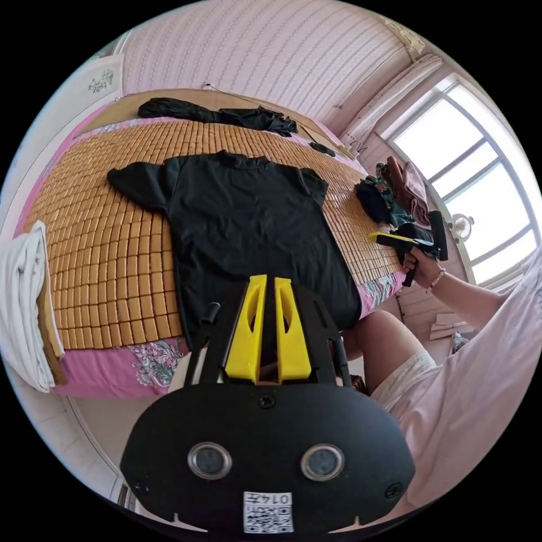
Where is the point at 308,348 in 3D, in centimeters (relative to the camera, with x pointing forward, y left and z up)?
(7.0, -1.7, -3.4)

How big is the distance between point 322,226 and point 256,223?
0.276 metres

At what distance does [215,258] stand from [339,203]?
0.688 metres

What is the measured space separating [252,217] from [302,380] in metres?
0.448

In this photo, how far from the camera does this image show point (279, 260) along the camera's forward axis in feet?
1.422

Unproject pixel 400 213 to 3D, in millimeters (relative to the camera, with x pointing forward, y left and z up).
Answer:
(765, -801, 396)

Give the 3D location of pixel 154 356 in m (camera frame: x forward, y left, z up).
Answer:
(0.245, 0.240, -0.162)

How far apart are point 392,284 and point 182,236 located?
942 millimetres

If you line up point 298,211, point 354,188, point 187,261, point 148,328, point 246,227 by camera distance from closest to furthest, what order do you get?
point 148,328, point 187,261, point 246,227, point 298,211, point 354,188

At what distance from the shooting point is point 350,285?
538 mm

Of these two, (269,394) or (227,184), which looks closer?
(269,394)

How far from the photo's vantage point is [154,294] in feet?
0.921

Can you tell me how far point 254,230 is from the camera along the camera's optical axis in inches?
16.97

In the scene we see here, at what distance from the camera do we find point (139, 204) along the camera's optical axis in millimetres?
308

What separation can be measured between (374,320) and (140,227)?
0.840 meters

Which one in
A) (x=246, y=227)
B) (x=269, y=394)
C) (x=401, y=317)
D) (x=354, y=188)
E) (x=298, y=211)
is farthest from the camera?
(x=401, y=317)

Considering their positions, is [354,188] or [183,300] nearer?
[183,300]

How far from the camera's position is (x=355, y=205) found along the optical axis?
2.674 ft

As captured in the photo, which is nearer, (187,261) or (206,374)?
(206,374)

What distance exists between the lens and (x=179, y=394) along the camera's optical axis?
4.4 cm

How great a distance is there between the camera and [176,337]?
0.279 meters

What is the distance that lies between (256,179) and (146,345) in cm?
60.5

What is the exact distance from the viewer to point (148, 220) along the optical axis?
0.315 meters
